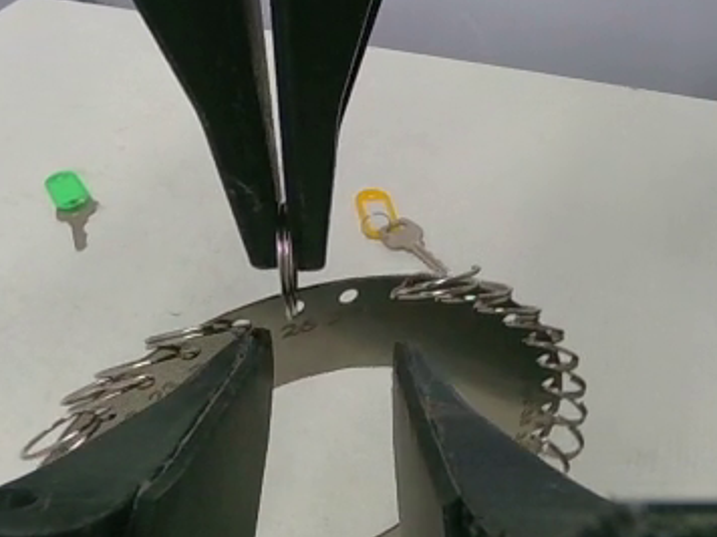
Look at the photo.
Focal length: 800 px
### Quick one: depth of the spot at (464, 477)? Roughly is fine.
I'd estimate 83 mm.

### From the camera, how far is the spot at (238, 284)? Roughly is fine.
Around 458 mm.

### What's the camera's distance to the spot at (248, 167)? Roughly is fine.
Roughly 137 mm.

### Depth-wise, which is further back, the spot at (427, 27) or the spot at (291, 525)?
My answer is the spot at (427, 27).

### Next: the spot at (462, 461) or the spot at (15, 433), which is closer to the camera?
Going with the spot at (462, 461).

